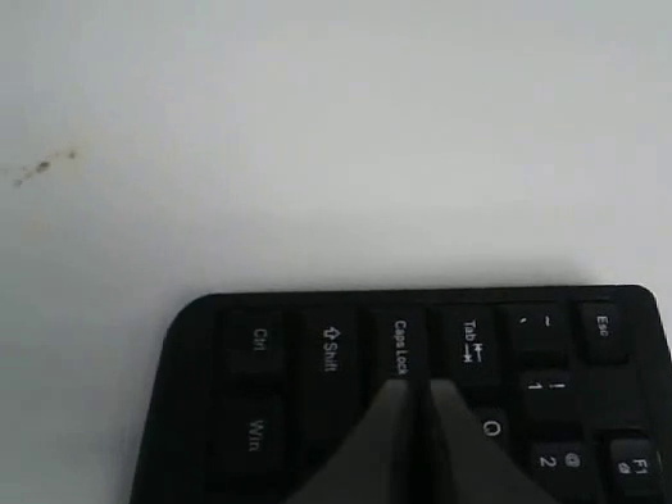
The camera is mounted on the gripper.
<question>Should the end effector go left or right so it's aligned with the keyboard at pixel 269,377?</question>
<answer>Left, I think.</answer>
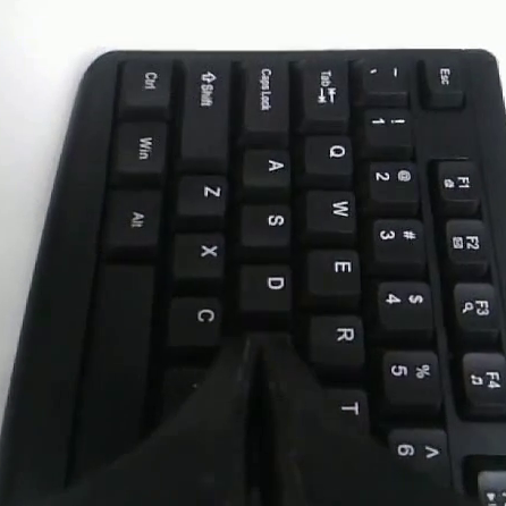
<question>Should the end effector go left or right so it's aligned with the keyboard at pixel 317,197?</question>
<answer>Right, I think.</answer>
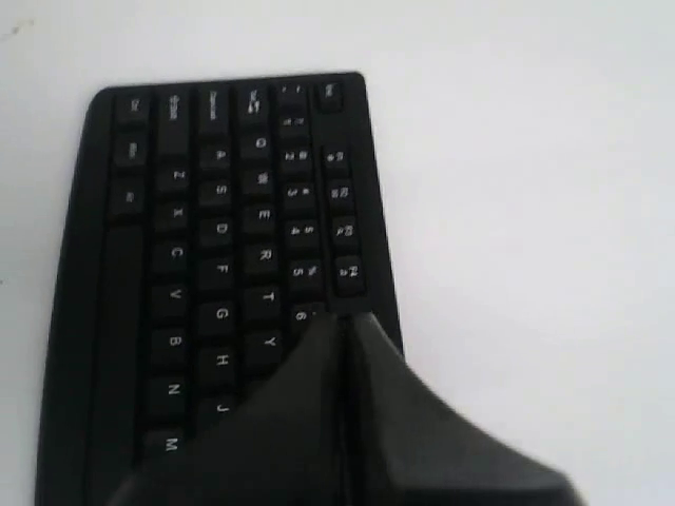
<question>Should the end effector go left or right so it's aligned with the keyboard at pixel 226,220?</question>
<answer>Left, I think.</answer>
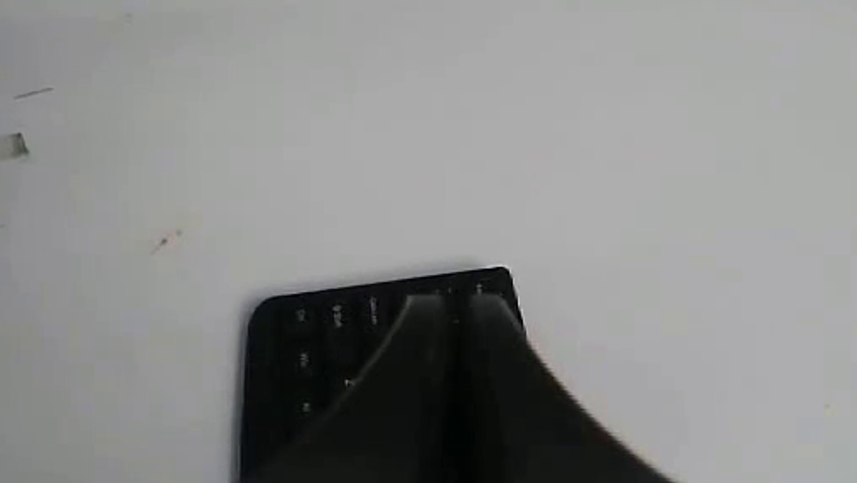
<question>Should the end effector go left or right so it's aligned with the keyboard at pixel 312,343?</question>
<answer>Left, I think.</answer>
